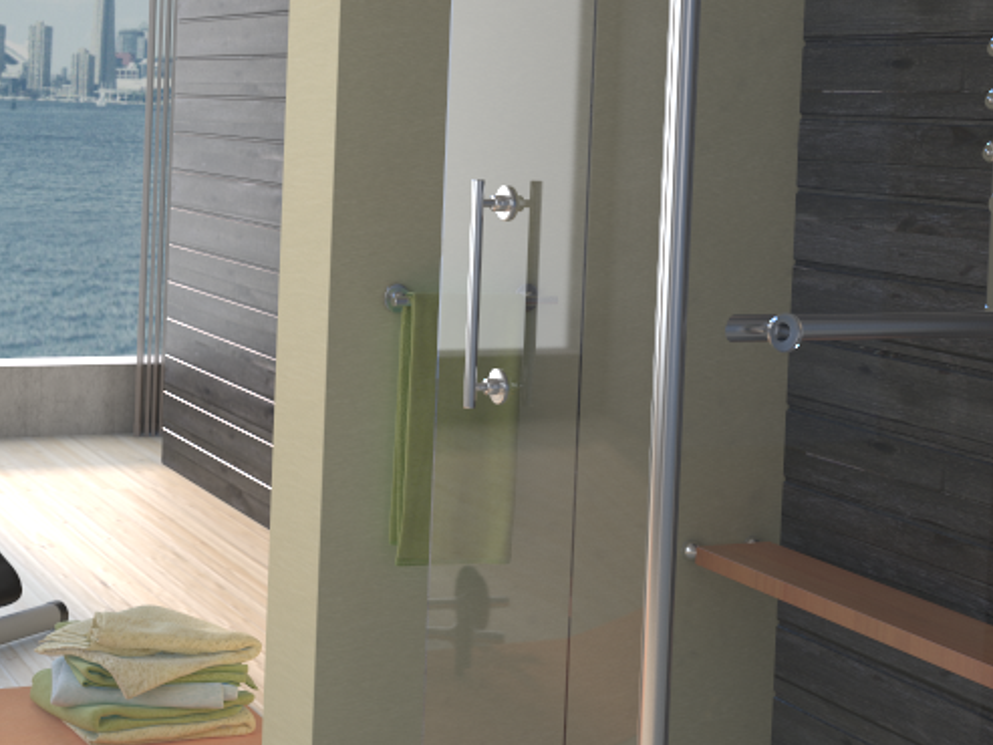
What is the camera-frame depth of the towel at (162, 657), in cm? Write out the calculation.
Edges: (43, 654), (256, 638)
Physical span across the view ≈ 43.7 cm
Span in the image = √((256 − 43)² + (654 − 638)²) = 214 px
Focal length ≈ 1790 px
Distance = focal length × physical span / span in the image = 1790 × 43.7 / 214 = 365.5 cm
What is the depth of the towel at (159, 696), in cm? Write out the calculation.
Edges: (51, 676), (224, 705)
Physical span across the view ≈ 35.9 cm
Span in the image = √((224 − 51)² + (705 − 676)²) = 175 px
Distance = focal length × physical span / span in the image = 1790 × 35.9 / 175 = 367.2 cm
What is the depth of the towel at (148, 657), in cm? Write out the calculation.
Edges: (37, 651), (260, 642)
Physical span across the view ≈ 45.5 cm
Span in the image = √((260 − 37)² + (651 − 642)²) = 223 px
Distance = focal length × physical span / span in the image = 1790 × 45.5 / 223 = 365.2 cm
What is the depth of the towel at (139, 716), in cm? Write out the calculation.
Edges: (31, 685), (248, 706)
Physical span across the view ≈ 44.3 cm
Span in the image = √((248 − 31)² + (706 − 685)²) = 218 px
Distance = focal length × physical span / span in the image = 1790 × 44.3 / 218 = 363.7 cm
